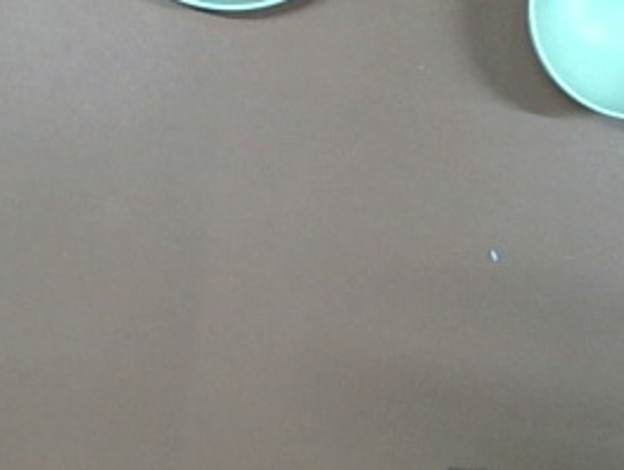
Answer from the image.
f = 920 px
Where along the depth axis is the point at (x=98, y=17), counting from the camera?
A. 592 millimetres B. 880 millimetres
A. 592 millimetres
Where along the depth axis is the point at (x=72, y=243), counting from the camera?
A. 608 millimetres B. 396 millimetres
A. 608 millimetres
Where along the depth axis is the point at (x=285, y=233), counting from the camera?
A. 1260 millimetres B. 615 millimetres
B. 615 millimetres
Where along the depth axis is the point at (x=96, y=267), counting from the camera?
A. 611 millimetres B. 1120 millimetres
A. 611 millimetres
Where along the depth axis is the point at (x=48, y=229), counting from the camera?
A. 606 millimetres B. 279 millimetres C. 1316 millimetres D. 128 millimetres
A. 606 millimetres
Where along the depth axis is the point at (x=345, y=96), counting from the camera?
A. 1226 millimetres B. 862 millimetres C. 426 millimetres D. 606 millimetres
D. 606 millimetres
